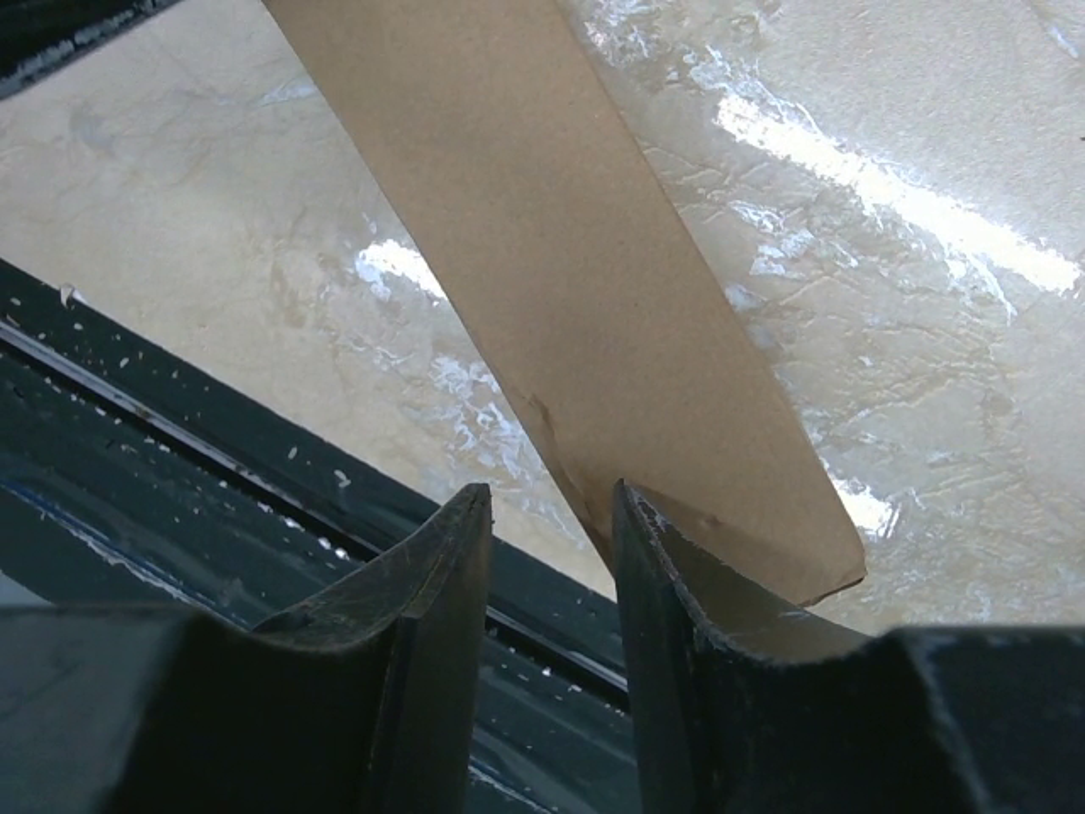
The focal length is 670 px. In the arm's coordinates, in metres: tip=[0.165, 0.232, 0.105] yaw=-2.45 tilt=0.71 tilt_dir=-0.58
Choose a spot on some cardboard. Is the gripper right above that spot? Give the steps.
Cardboard: at (480, 117)
Going straight down, the gripper lands at: (553, 493)
Gap right in the picture ≈ -0.019 m
Gap up in the picture ≈ 0.082 m
Picture right, in the arm's axes = (cos(yaw), sin(yaw)) = (cos(-2.45), sin(-2.45)) = (-0.770, -0.638)
Picture up, in the arm's axes = (-sin(yaw), cos(yaw)) = (0.638, -0.770)
Move = gap right · picture right + gap up · picture up = -0.019 · (-0.770, -0.638) + 0.082 · (0.638, -0.770) = (0.067, -0.051) m
New position = tip + move = (0.165, 0.232) + (0.067, -0.051) = (0.232, 0.181) m
Length of the move = √(0.067² + (-0.051)²) = 0.084 m
Lined up (within 0.02 m)? 0.084 ≥ 0.02, so no
